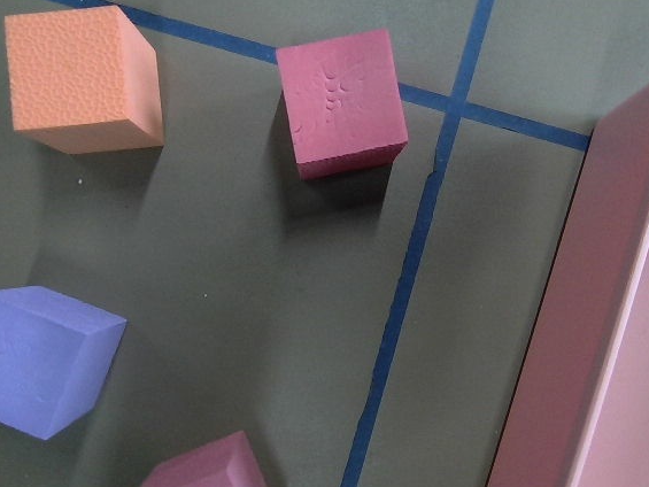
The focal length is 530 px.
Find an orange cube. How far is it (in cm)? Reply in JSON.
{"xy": [85, 91], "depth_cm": 27.5}
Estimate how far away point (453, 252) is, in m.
0.34
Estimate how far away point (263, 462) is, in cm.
33.4
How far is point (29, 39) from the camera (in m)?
0.27
